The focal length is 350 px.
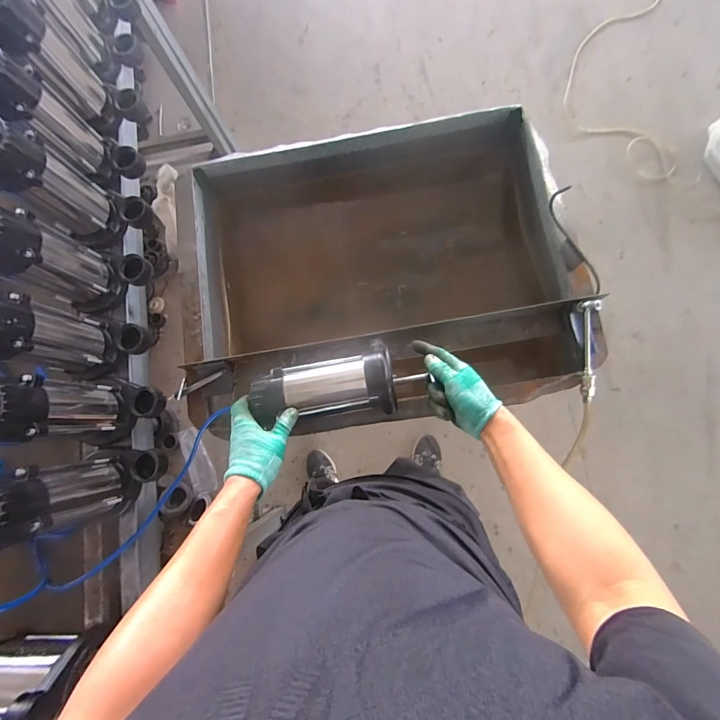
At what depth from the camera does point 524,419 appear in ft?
4.618

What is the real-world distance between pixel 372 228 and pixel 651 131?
4.859 feet

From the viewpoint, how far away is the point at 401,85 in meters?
1.589

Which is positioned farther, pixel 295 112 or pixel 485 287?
pixel 295 112

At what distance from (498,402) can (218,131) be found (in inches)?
56.47

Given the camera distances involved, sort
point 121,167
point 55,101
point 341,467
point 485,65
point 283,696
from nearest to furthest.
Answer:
point 283,696, point 55,101, point 121,167, point 341,467, point 485,65

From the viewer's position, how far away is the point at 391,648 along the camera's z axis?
21.3cm

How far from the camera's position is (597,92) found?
148.0 centimetres

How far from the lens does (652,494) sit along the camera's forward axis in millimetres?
1298

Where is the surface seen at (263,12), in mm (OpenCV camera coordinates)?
(-453, -1632, 1652)

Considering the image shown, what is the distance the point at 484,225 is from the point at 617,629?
2.435ft

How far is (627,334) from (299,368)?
140.3 centimetres

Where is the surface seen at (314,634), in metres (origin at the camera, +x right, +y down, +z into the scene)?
(-0.031, 0.186, 0.233)

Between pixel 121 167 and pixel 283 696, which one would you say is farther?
pixel 121 167

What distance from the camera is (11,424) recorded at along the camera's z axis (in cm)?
45.9

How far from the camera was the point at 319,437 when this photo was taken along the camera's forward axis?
4.630ft

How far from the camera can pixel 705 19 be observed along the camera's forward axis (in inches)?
55.49

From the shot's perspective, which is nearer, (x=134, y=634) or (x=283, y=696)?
(x=283, y=696)

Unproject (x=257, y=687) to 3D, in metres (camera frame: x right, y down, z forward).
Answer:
(-0.059, 0.190, 0.200)

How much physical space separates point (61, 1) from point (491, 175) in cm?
88.6

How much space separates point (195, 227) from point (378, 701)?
2.578 feet

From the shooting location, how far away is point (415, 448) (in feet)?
4.335

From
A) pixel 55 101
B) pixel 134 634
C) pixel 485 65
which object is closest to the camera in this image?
pixel 134 634
